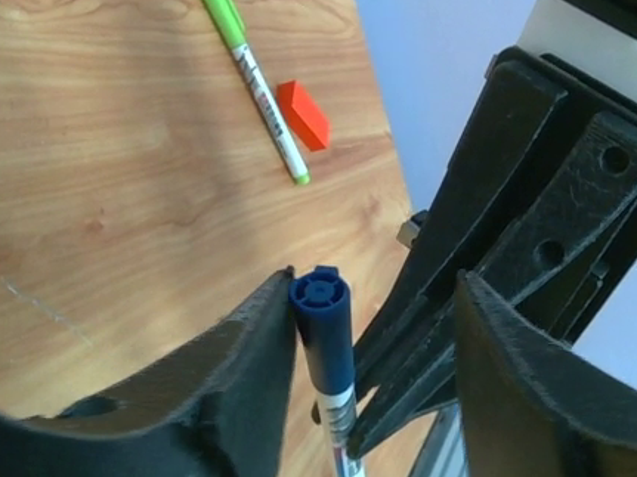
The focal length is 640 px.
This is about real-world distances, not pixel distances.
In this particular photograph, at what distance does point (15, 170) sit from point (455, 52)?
501 mm

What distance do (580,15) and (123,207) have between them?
20.5cm

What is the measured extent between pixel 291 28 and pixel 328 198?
131mm

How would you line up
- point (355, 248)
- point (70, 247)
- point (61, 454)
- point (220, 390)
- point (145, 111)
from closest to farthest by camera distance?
point (61, 454) → point (220, 390) → point (70, 247) → point (145, 111) → point (355, 248)

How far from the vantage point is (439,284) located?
0.638ft

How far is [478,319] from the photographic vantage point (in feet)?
0.347

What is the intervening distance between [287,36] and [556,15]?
308 mm

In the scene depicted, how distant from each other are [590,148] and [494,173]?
0.094 ft

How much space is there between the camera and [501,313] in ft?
0.361

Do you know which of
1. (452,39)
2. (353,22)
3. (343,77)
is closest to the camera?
(343,77)

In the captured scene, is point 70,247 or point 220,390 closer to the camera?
point 220,390

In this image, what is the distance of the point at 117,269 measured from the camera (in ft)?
0.927

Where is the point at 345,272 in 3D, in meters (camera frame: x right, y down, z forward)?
(0.021, 0.025, 0.478)

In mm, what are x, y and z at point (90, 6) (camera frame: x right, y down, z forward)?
(-103, -106, 297)

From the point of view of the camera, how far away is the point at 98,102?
291 mm

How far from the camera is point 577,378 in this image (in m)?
0.077

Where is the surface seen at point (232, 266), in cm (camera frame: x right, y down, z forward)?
(-4.6, 1.5, 35.7)

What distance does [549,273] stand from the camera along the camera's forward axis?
7.15 inches

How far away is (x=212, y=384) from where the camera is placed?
0.081m

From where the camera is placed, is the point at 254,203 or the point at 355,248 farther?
the point at 355,248

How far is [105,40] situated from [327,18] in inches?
11.25

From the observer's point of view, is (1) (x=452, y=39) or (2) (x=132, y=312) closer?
(2) (x=132, y=312)

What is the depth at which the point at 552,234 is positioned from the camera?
181mm
